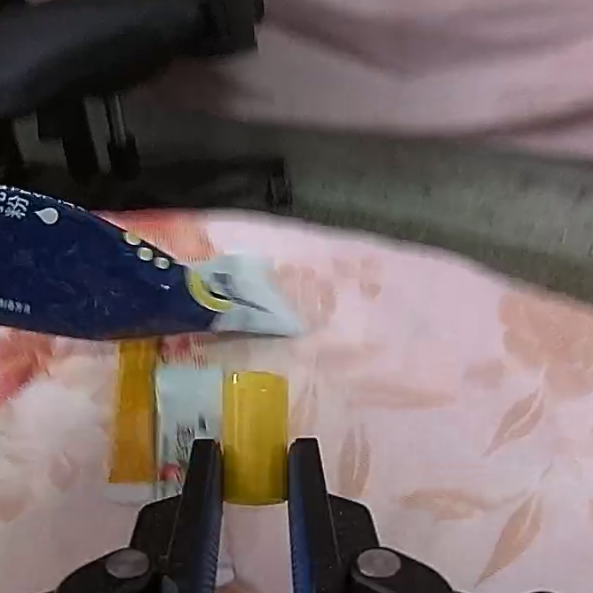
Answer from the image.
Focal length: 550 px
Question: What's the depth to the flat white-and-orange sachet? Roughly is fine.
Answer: 17cm

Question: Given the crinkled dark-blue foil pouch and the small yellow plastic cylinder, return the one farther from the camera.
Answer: the crinkled dark-blue foil pouch

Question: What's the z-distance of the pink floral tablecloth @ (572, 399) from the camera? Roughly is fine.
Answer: 16cm

